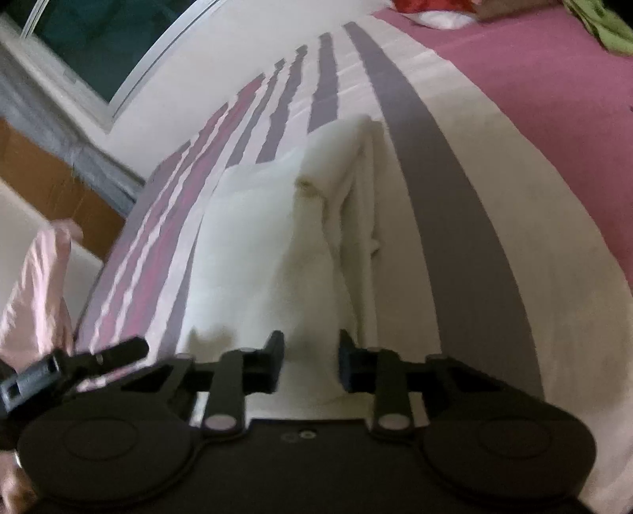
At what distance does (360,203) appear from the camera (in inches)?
7.36

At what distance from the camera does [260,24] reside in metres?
0.831

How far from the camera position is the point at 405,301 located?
0.533ft

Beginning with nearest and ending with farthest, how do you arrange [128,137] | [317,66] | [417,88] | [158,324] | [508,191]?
[508,191] < [417,88] < [158,324] < [317,66] < [128,137]

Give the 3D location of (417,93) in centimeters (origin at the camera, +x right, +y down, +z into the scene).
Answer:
(11.9, -19.6, 27.3)

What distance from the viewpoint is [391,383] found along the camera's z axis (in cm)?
7.4

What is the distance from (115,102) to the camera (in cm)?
106.4

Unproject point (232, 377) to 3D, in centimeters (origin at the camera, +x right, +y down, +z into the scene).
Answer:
(-2.2, 3.1, 7.7)

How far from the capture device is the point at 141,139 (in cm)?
120.8

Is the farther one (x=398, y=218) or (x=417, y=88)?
(x=417, y=88)

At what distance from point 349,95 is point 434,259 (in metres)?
0.321

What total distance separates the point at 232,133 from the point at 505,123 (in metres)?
0.651

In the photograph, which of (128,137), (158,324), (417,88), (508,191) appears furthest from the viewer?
(128,137)

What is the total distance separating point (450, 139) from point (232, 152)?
0.465m

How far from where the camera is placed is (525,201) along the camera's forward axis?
144 millimetres

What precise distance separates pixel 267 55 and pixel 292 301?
119.2cm

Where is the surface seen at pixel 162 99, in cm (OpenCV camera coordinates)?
(-68.3, -77.6, 105.5)

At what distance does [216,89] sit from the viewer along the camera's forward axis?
3.447 feet

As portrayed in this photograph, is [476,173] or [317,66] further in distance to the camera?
[317,66]

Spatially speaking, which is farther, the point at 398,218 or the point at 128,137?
the point at 128,137

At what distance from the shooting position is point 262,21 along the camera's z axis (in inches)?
32.37

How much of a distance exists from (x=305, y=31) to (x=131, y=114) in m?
0.902

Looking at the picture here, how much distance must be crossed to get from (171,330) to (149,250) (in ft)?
1.082
